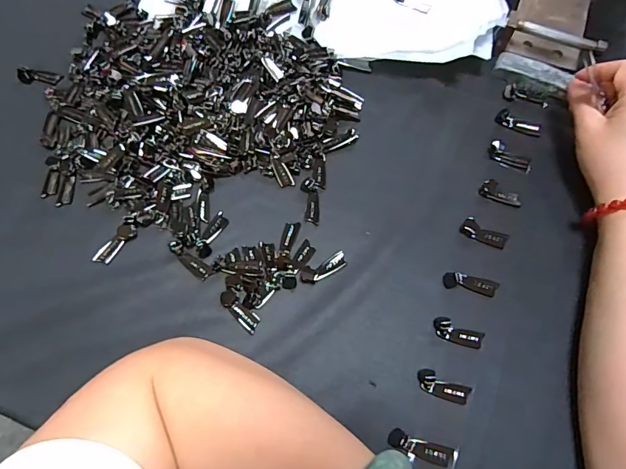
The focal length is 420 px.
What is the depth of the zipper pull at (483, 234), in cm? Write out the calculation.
Edges: (462, 223), (505, 245)
Real size ~ 4.0 cm
Apparent size = sqrt((505 - 462)**2 + (245 - 223)**2) = 48 px
Distance = focal length * real size / apparent size = 420 * 4.0 / 48 = 35.0 cm
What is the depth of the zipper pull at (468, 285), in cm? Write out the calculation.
Edges: (442, 278), (497, 289)
Real size ~ 4.3 cm
Apparent size = sqrt((497 - 442)**2 + (289 - 278)**2) = 56 px
Distance = focal length * real size / apparent size = 420 * 4.3 / 56 = 32.2 cm
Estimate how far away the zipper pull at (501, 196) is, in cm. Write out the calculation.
Edges: (478, 188), (521, 204)
Real size ~ 3.9 cm
Apparent size = sqrt((521 - 478)**2 + (204 - 188)**2) = 46 px
Distance = focal length * real size / apparent size = 420 * 3.9 / 46 = 35.6 cm
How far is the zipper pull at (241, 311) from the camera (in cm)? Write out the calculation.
Edges: (221, 292), (256, 329)
Real size ~ 3.8 cm
Apparent size = sqrt((256 - 221)**2 + (329 - 292)**2) = 51 px
Distance = focal length * real size / apparent size = 420 * 3.8 / 51 = 31.3 cm
